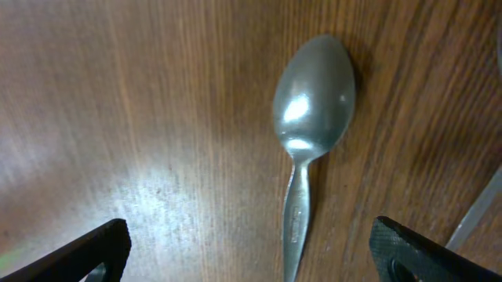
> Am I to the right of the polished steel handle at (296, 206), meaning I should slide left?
No
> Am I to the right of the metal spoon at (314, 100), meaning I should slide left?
No
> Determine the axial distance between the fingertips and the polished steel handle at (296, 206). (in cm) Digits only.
1.6
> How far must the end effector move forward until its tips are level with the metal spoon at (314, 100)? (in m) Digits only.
0.013
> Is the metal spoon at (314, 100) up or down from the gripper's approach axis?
up
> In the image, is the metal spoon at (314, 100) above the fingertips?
Yes
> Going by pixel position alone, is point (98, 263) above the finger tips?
No
